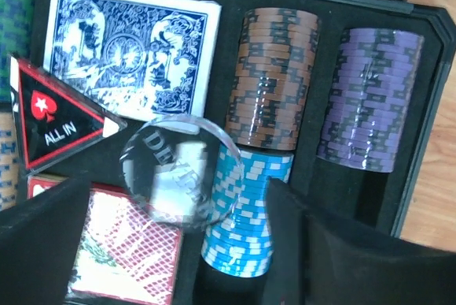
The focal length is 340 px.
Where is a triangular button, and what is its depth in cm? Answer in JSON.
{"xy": [64, 122], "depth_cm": 17.9}
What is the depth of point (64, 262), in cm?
11.7
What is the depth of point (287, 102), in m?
0.17
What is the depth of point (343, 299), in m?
0.07
